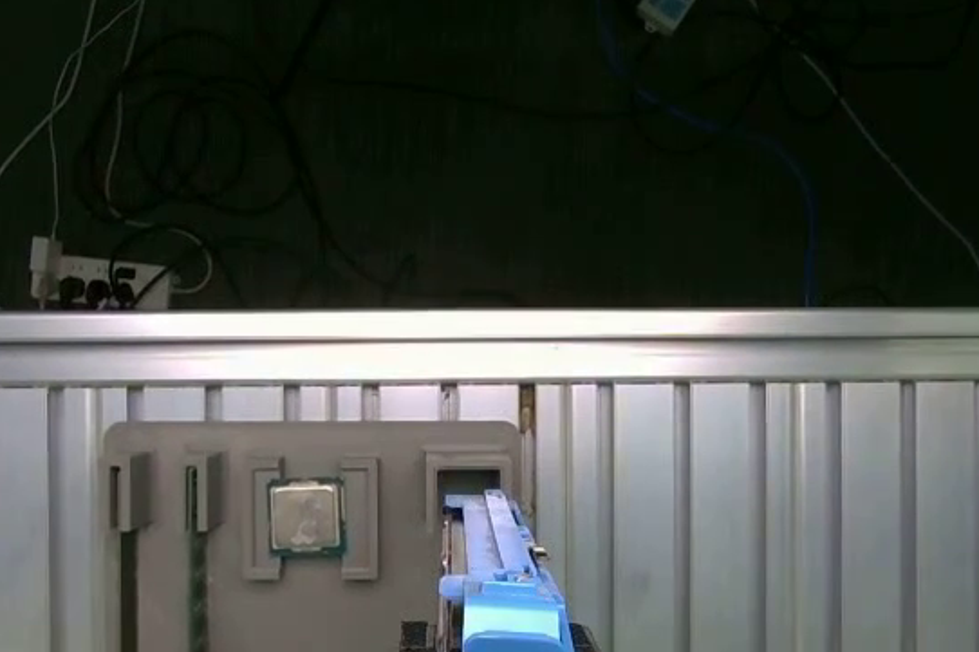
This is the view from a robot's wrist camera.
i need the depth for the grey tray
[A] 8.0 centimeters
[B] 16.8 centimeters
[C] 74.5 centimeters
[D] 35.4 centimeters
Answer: D
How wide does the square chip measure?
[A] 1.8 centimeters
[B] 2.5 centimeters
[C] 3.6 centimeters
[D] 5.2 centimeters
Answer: C
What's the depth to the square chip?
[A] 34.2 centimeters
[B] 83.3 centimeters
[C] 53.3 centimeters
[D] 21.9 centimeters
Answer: A
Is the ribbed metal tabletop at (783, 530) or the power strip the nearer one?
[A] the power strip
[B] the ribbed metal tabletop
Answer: B
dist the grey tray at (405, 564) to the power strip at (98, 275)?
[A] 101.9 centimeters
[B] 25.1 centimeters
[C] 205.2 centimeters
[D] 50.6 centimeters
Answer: A
